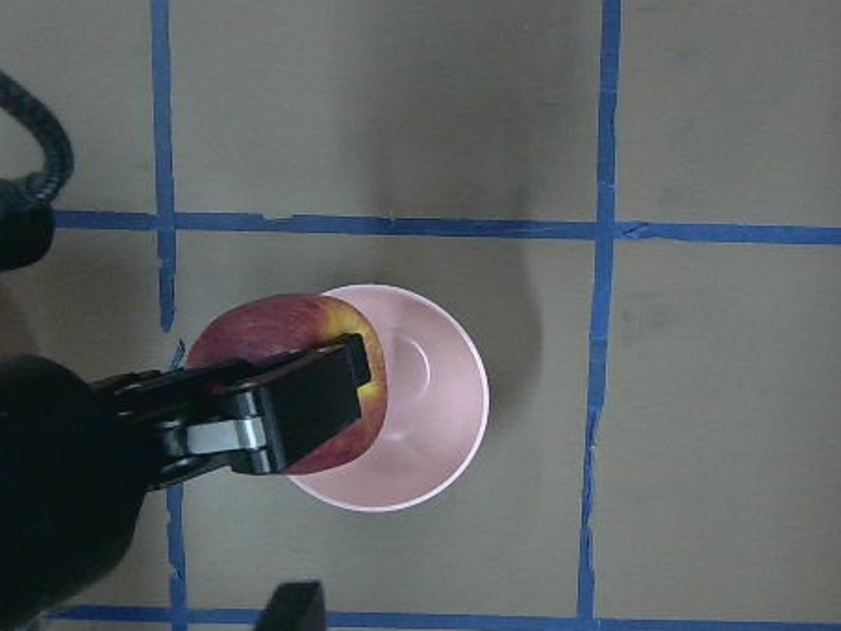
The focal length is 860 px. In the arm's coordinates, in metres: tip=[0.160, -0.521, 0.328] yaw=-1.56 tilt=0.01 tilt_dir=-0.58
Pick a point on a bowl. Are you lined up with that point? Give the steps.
Bowl: at (423, 443)
Going straight down, the gripper lands at: (541, 335)
Error right in the image: about -0.070 m
Error up in the image: about -0.061 m
Image right, in the arm's axes = (cos(yaw), sin(yaw)) = (cos(-1.56), sin(-1.56)) = (0.011, -1.000)
Image up, in the arm's axes = (-sin(yaw), cos(yaw)) = (1.000, 0.011)
Move = error right * image right + error up * image up = -0.070 * (0.011, -1.000) + (-0.061) * (1.000, 0.011) = (-0.062, 0.069) m
Target = tip + move = (0.160, -0.521) + (-0.062, 0.069) = (0.098, -0.452) m
Distance to move = sqrt((-0.062)^2 + 0.069^2) = 0.093 m
Lined up (within 0.02 m)? 0.093 >= 0.02, so no
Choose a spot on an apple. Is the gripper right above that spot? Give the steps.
Apple: at (265, 332)
Going straight down, the gripper lands at: (541, 335)
Error right in the image: about -0.111 m
Error up in the image: about 0.026 m
Image right, in the arm's axes = (cos(yaw), sin(yaw)) = (cos(-1.56), sin(-1.56)) = (0.011, -1.000)
Image up, in the arm's axes = (-sin(yaw), cos(yaw)) = (1.000, 0.011)
Move = error right * image right + error up * image up = -0.111 * (0.011, -1.000) + 0.026 * (1.000, 0.011) = (0.025, 0.111) m
Target = tip + move = (0.160, -0.521) + (0.025, 0.111) = (0.185, -0.410) m
Distance to move = sqrt(0.025^2 + 0.111^2) = 0.114 m
Lined up (within 0.02 m)? 0.114 >= 0.02, so no
